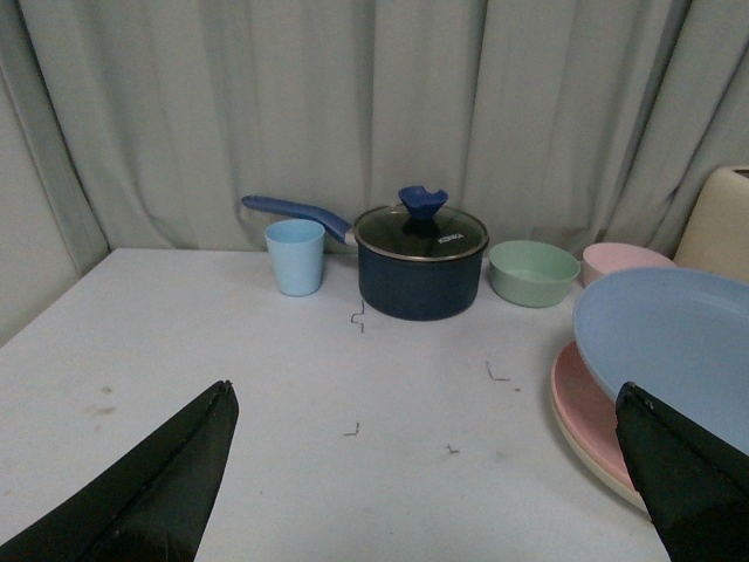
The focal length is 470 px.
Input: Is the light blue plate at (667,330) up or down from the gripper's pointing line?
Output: Down
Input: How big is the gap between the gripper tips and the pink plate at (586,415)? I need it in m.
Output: Around 0.376 m
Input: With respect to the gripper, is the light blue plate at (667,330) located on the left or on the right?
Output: Right
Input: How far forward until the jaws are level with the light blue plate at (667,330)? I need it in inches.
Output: Around 10.9 in
